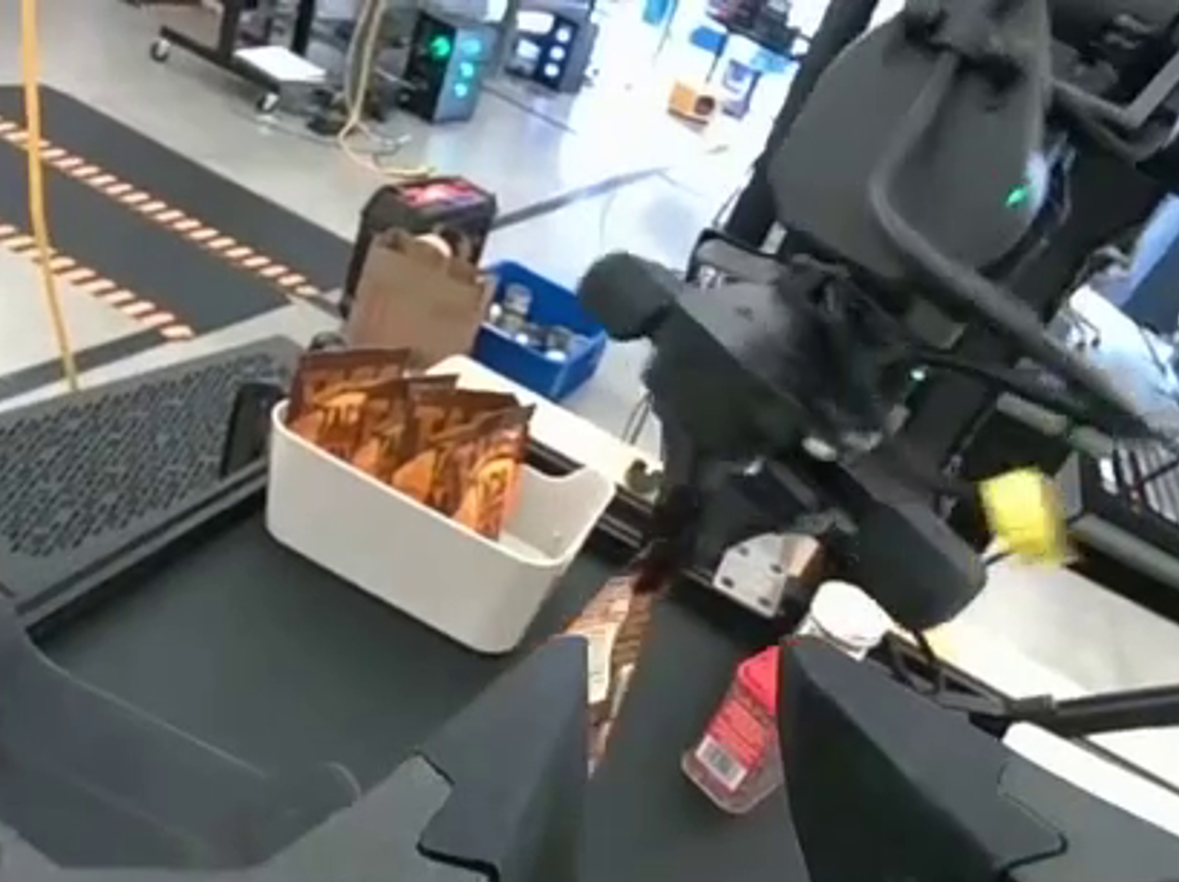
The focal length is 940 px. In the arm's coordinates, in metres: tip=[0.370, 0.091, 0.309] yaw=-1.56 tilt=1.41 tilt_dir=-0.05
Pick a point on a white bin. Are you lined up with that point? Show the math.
White bin: at (471, 580)
Where the gripper would land if lowered vertically: below the picture
Offset right in the picture ≈ 0.005 m
Offset up in the picture ≈ 0.365 m
Picture right, in the arm's axes = (cos(yaw), sin(yaw)) = (cos(-1.56), sin(-1.56)) = (0.011, -1.000)
Picture up, in the arm's axes = (-sin(yaw), cos(yaw)) = (1.000, 0.011)
Move = offset right × picture right + offset up × picture up = 0.005 × (0.011, -1.000) + 0.365 × (1.000, 0.011) = (0.365, -0.001) m
Target = tip + move = (0.370, 0.091) + (0.365, -0.001) = (0.735, 0.090) m
Length of the move = √(0.365² + (-0.001)²) = 0.365 m
Lined up (within 0.02 m)? 0.365 ≥ 0.02, so no
